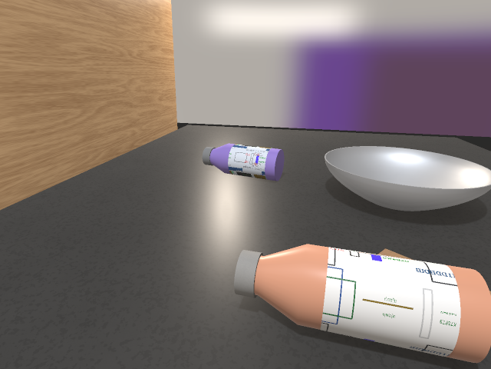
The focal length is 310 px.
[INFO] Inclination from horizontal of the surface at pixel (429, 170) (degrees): 41
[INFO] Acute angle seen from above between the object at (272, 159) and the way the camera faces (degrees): 67
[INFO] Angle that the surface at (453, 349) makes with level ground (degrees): 75
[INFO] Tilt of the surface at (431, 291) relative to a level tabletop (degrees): 36
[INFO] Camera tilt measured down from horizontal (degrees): 19
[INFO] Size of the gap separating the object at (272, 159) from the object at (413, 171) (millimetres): 67
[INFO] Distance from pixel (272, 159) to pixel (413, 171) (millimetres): 213
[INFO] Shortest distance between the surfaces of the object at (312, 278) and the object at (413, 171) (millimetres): 134
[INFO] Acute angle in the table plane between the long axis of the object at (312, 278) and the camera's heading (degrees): 75
